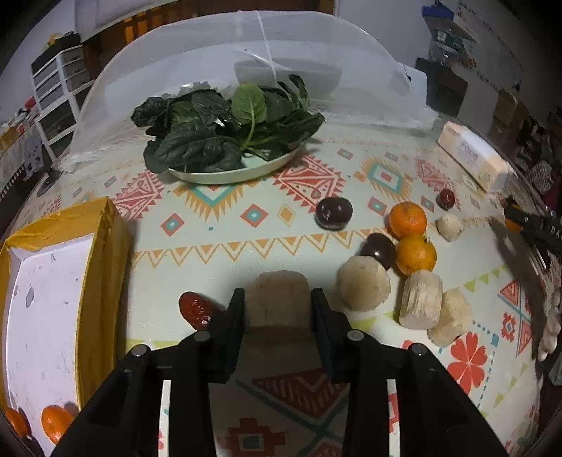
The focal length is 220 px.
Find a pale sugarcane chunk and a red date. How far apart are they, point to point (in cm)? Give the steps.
Pale sugarcane chunk: pixel (279, 300), depth ≈ 9.8 cm
Red date: pixel (195, 309), depth ≈ 10.9 cm
Difference in the image plane ≈ 4.8 cm
Depth difference = 10.9 − 9.8 = 1.1 cm
Total distance = √(difference in the image plane² + depth difference²) = √(4.8² + 1.1²) = 4.9 cm
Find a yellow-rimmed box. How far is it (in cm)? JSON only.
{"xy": [102, 253], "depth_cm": 10.6}
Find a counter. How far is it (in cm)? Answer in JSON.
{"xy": [224, 225], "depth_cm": 16.6}
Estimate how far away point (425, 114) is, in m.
0.266
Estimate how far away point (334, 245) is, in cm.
15.7
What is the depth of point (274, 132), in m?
0.181
